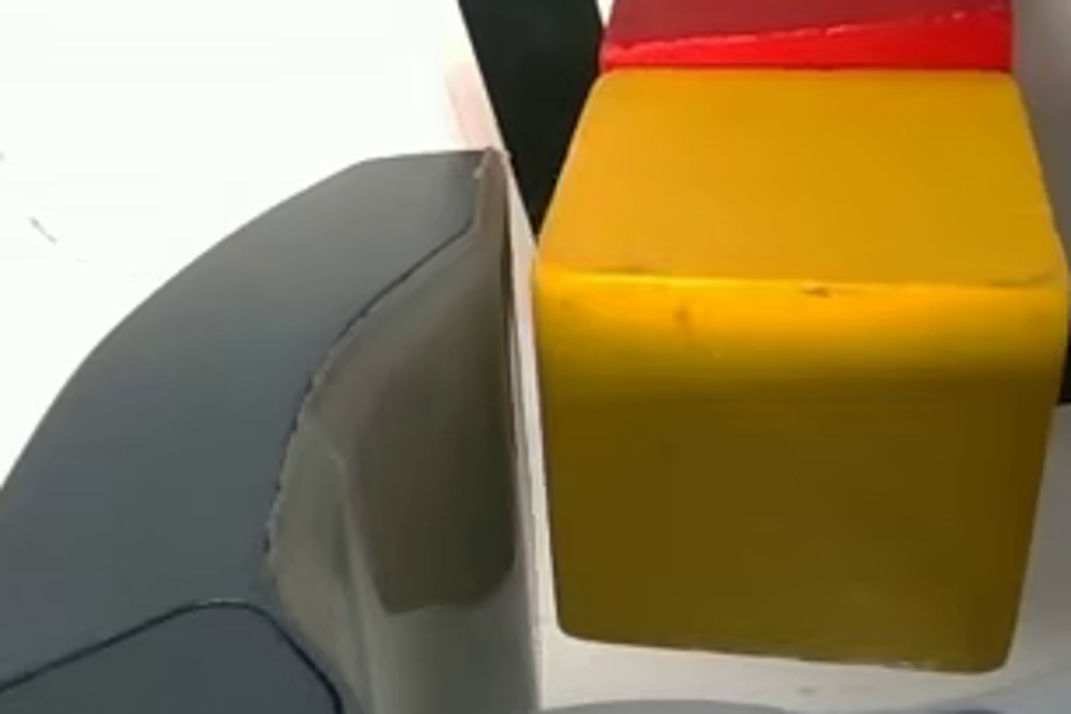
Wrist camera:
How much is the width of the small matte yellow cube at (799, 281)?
4cm.
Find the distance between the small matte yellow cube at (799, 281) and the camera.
10cm.
